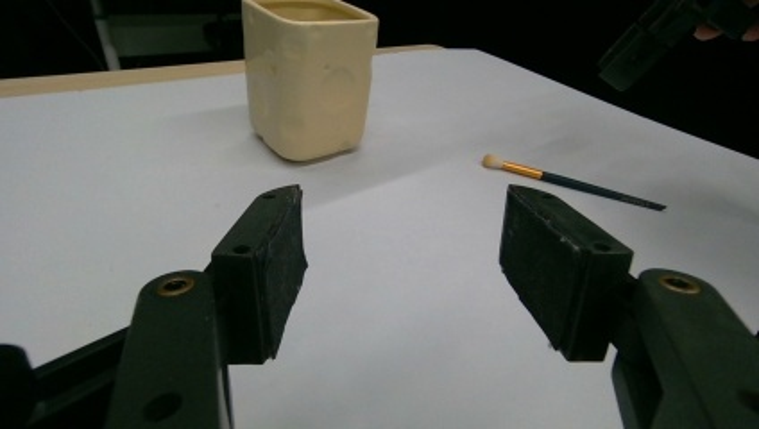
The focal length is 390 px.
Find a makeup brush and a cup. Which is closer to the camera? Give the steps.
Makeup brush: pixel (494, 163), depth ≈ 35.4 cm
Cup: pixel (308, 36), depth ≈ 25.3 cm
Depths: 25.3 < 35.4
Answer: cup
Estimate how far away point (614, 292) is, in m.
0.08
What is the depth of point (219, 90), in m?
0.41
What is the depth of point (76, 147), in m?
0.30
